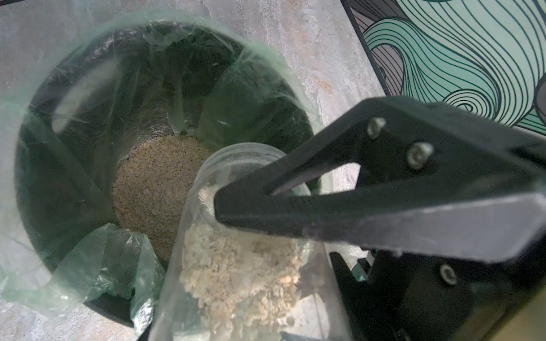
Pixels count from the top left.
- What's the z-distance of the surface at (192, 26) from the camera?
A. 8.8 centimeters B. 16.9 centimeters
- B
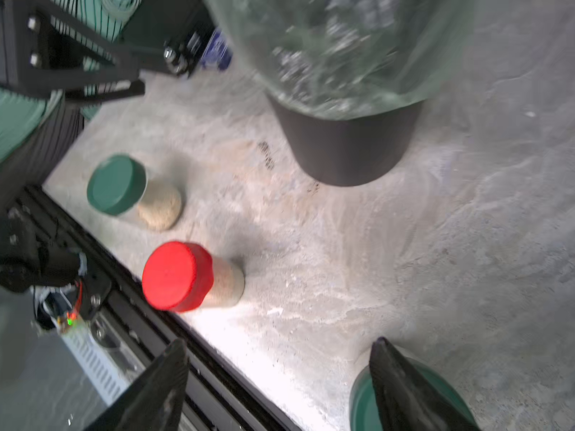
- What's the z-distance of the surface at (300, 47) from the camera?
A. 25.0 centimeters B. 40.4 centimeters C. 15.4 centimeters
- C
